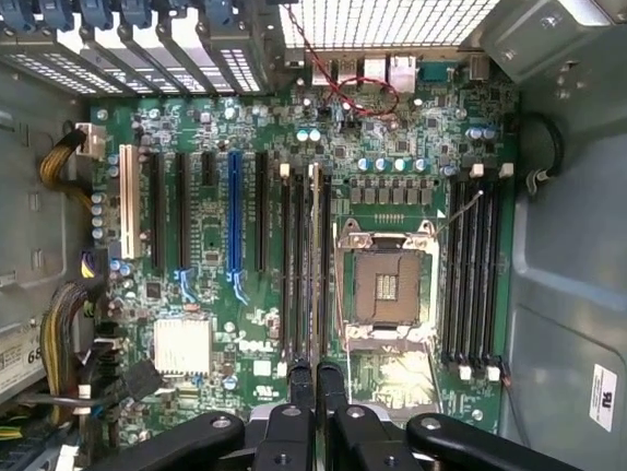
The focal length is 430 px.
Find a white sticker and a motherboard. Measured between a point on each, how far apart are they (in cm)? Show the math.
White sticker: at (603, 388), depth ~ 21.7 cm
Motherboard: at (275, 231), depth ~ 33.2 cm
Offset across the image ~ 18.8 cm
Depth offset = 33.2 - 21.7 = 11.5 cm
Straight-line distance = sqrt(offset across the image**2 + depth offset**2) = sqrt(18.8**2 + 11.5**2) = 22.0 cm
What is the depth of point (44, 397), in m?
0.27
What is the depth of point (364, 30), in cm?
25.2
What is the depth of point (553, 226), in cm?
27.0
